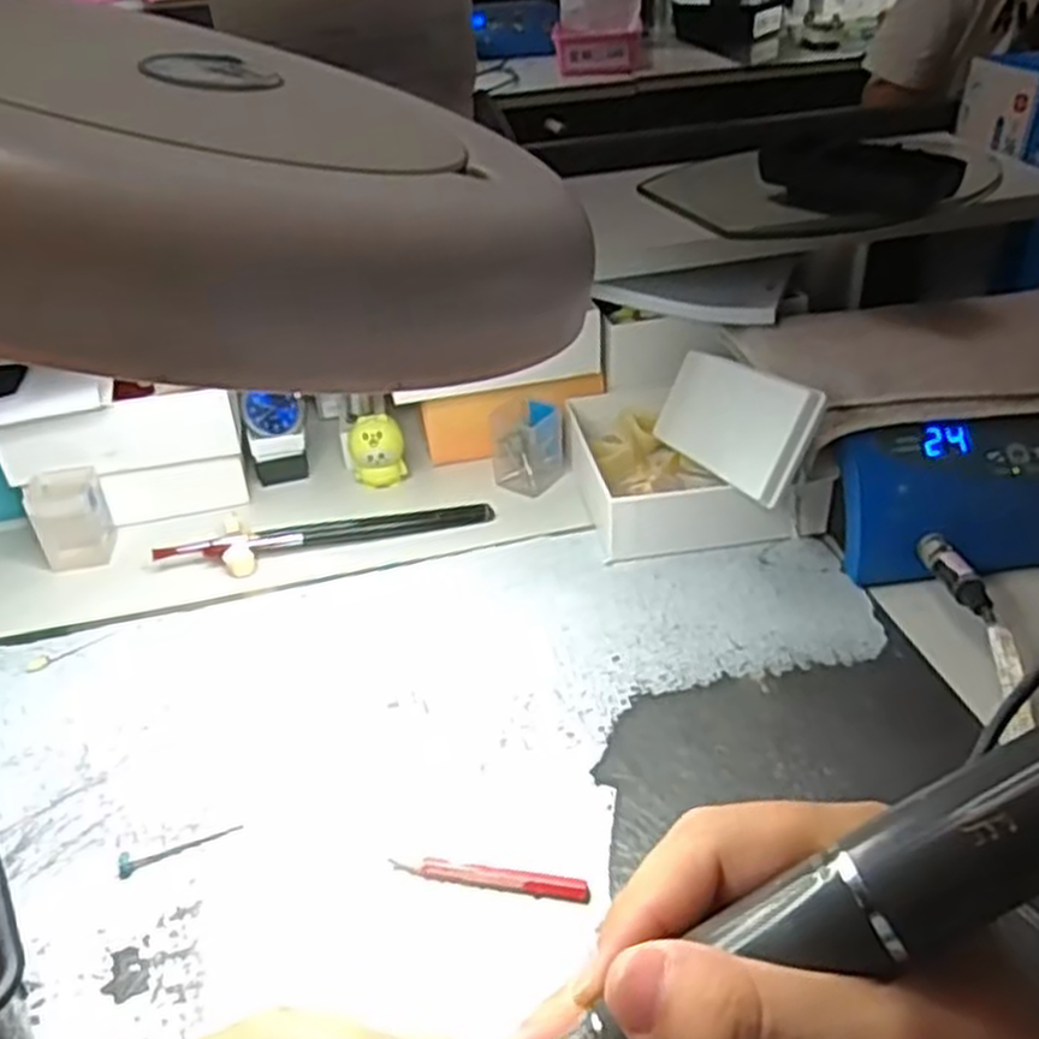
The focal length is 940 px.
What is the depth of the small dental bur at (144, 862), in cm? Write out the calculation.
Edge pixels: (118, 877), (242, 824)
Actual span across the line of sight ≈ 5.5 cm
Apparent span = √((242 − 118)² + (877 − 824)²) = 135 px
Depth = focal length × actual span / apparent span = 940 × 5.5 / 135 = 38.3 cm
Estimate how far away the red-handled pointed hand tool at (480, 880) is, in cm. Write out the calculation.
Edge pixels: (391, 864), (591, 893)
Actual span across the line of sight ≈ 7.7 cm
Apparent span = √((591 − 391)² + (893 − 864)²) = 202 px
Depth = focal length × actual span / apparent span = 940 × 7.7 / 202 = 35.8 cm
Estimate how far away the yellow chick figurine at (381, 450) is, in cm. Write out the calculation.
Edge pixels: (377, 413), (377, 488)
Actual span across the line of sight ≈ 4.7 cm
Apparent span = 488 − 413 = 75 px
Depth = focal length × actual span / apparent span = 940 × 4.7 / 75 = 58.9 cm
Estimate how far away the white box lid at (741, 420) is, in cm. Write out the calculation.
Edge pixels: (667, 393), (806, 453)
Actual span across the line of sight ≈ 8.2 cm
Apparent span = √((806 − 667)² + (453 − 393)²) = 151 px
Depth = focal length × actual span / apparent span = 940 × 8.2 / 151 = 51.0 cm
